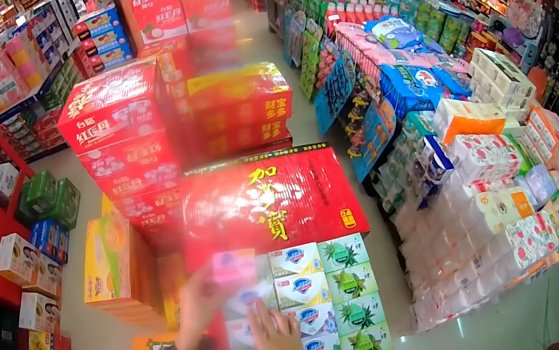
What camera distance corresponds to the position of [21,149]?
1894 millimetres

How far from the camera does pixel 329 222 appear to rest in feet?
1.911

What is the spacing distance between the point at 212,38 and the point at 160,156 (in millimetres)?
990

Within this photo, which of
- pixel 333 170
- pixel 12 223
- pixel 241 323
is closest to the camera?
pixel 241 323

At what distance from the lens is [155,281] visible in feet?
3.317

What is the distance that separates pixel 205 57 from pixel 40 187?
151.5 centimetres

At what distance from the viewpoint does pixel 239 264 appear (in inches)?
17.39

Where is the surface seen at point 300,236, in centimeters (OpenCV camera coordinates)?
(4.6, 12.7, 55.8)

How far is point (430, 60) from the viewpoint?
1492 mm

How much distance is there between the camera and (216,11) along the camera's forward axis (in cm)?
124.4

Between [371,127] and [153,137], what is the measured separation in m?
1.381

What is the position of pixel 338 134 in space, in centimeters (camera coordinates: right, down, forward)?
(44.2, -30.4, 197.5)

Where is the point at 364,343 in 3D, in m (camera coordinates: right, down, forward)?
(0.172, 0.299, 0.419)

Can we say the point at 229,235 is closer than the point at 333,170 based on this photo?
Yes

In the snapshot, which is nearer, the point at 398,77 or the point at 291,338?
the point at 291,338

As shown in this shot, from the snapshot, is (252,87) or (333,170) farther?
(252,87)

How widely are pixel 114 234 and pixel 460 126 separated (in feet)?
4.816

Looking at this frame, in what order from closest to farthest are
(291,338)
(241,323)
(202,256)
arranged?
(291,338) < (241,323) < (202,256)

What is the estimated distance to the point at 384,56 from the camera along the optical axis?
4.741 ft

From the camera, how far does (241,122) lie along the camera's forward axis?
889 millimetres

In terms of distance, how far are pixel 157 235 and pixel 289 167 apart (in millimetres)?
653

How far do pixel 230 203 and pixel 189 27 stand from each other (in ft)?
3.845

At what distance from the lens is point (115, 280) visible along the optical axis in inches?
29.69
